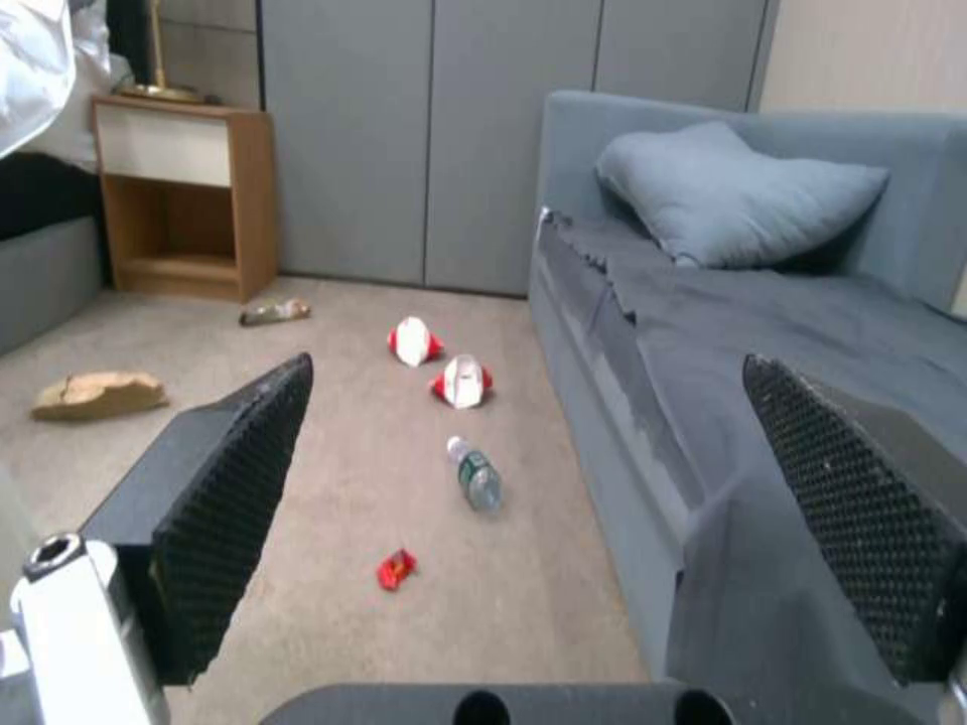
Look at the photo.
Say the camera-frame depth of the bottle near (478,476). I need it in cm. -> 81.7 centimeters.
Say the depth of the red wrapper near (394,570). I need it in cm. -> 69.8 centimeters.
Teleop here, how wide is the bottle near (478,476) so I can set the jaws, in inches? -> 2.4 inches.
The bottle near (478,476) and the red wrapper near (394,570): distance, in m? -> 0.186 meters.
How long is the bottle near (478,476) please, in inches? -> 5.5 inches.
